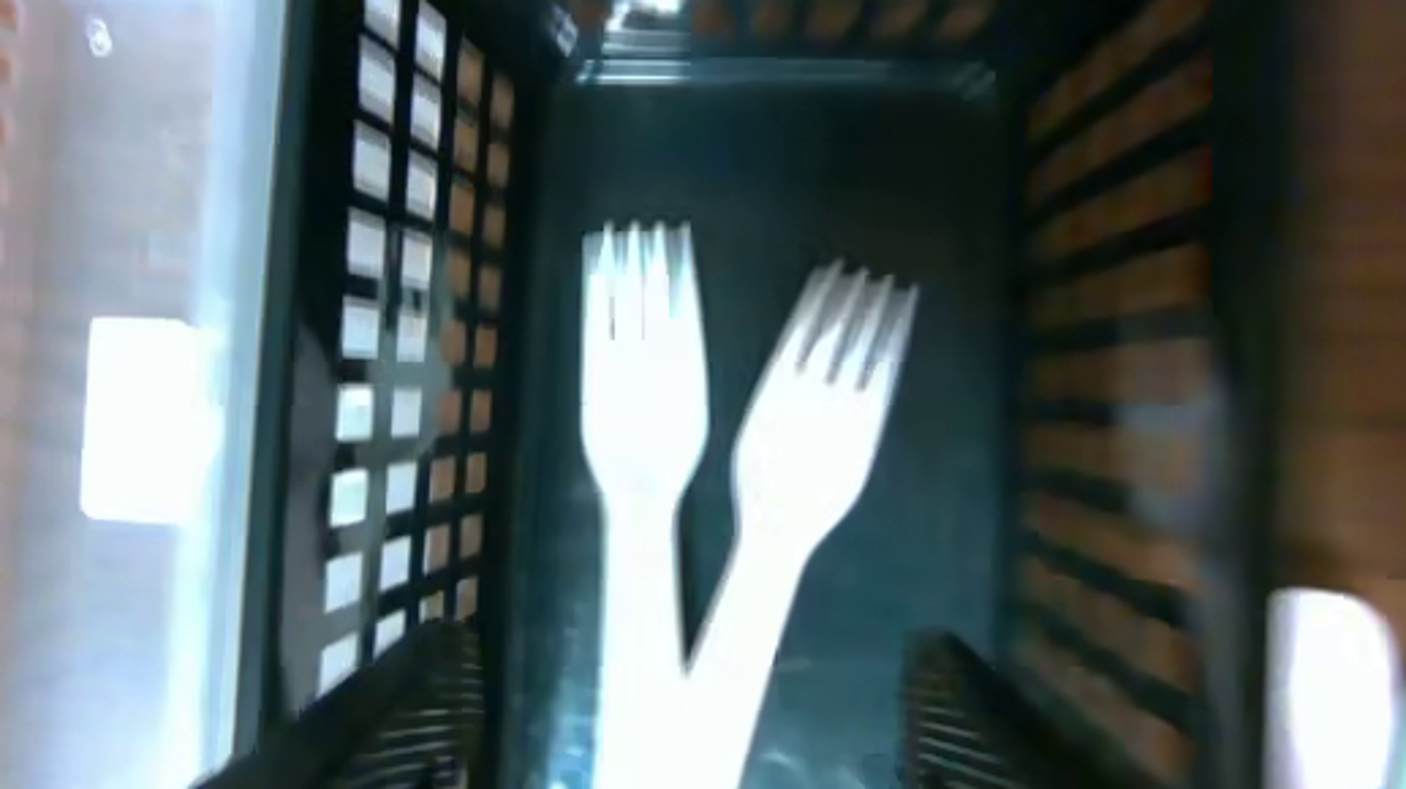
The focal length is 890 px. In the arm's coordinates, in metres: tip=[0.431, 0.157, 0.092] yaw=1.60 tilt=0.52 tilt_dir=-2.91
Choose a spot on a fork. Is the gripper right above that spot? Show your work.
Fork: pixel (819, 401)
Where the gripper would land: (731, 572)
Error right in the image ≈ 0.018 m
Error up in the image ≈ 0.035 m
Image right, in the arm's axes = (cos(yaw), sin(yaw)) = (cos(1.60), sin(1.60)) = (-0.029, 1.000)
Image up, in the arm's axes = (-sin(yaw), cos(yaw)) = (-1.000, -0.029)
Move = error right · image right + error up · image up = 0.018 · (-0.029, 1.000) + 0.035 · (-1.000, -0.029) = (-0.036, 0.017) m
New position = tip + move = (0.431, 0.157) + (-0.036, 0.017) = (0.395, 0.174) m
Distance to move = √((-0.036)² + 0.017²) = 0.040 m
Lined up (within 0.02 m)? 0.040 ≥ 0.02, so no
